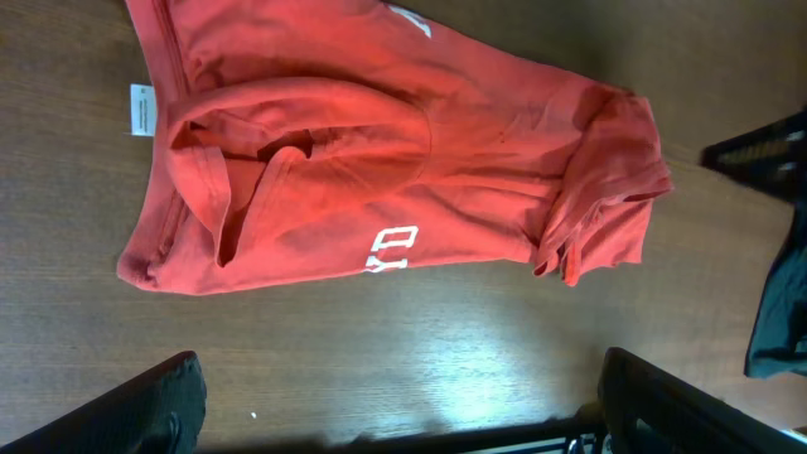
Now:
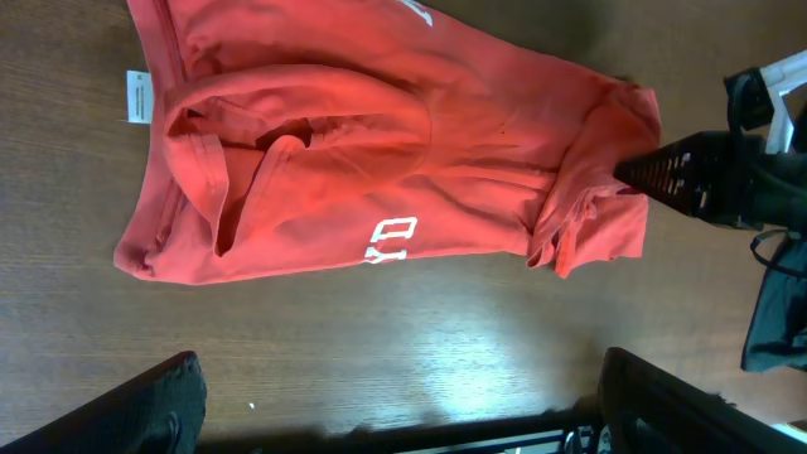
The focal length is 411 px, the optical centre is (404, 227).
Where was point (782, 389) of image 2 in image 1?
[786, 395]
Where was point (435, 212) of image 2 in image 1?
[436, 221]
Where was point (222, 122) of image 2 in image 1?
[224, 135]
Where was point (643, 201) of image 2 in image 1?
[646, 207]
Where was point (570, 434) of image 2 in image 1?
[573, 442]
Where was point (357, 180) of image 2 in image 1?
[358, 190]
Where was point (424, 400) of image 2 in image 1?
[426, 408]
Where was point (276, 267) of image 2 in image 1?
[278, 277]
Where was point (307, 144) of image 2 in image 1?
[308, 155]
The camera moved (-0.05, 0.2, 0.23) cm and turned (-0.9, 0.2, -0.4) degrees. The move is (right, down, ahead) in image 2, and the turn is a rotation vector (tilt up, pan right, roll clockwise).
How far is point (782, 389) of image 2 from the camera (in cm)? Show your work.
Same point in image 1: (786, 395)
Lens distortion: small
Corrected for the turn = (786, 395) rotated by (0.9, -0.2, 0.4) degrees = (780, 390)
Parallax in x = 780 - 782 = -2 px, too small to triangulate
Estimated depth ≈ 68.9 cm
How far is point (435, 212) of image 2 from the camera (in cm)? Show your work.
Same point in image 1: (436, 221)
Lens distortion: small
Corrected for the turn = (436, 221) rotated by (0.9, -0.2, 0.4) degrees = (435, 215)
Parallax in y = 215 - 212 = 3 px, too small to triangulate
Estimated depth ≈ 36.0 cm
